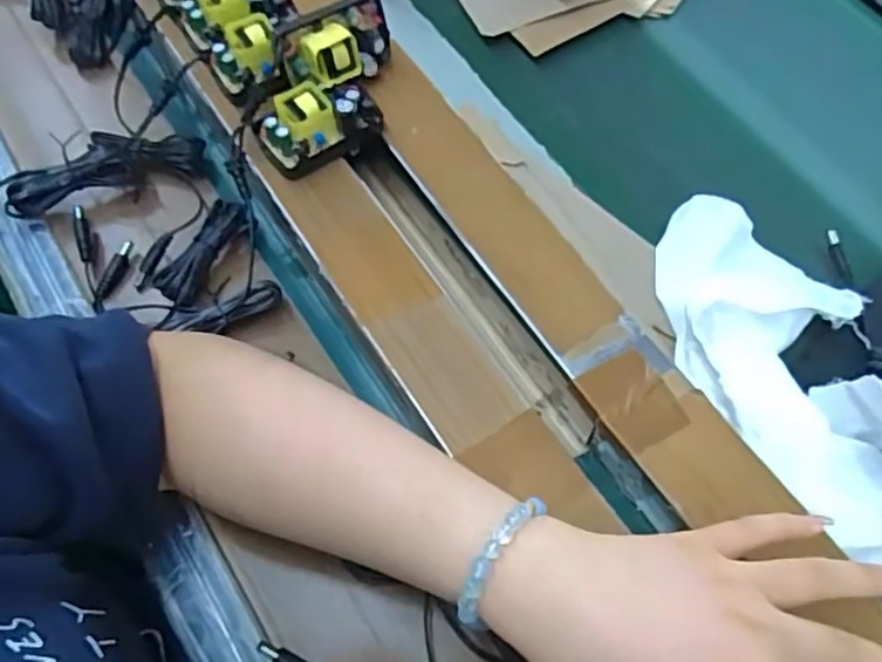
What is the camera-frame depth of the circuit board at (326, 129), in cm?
40.7
